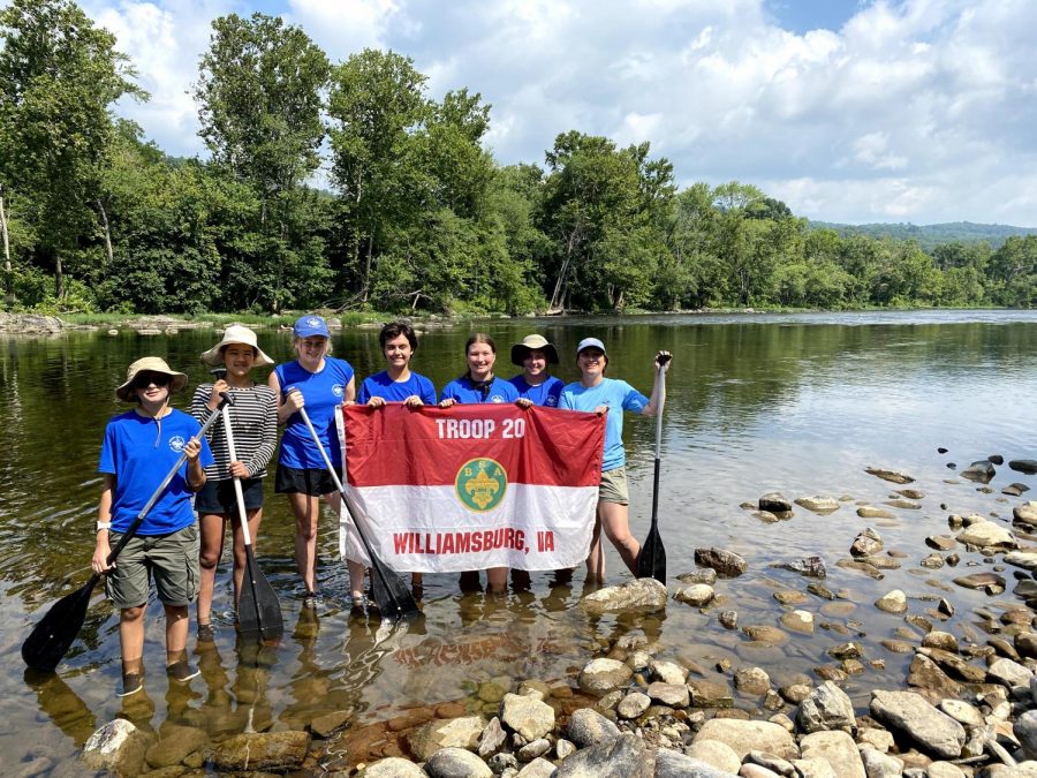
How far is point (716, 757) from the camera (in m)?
4.51
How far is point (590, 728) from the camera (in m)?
4.80
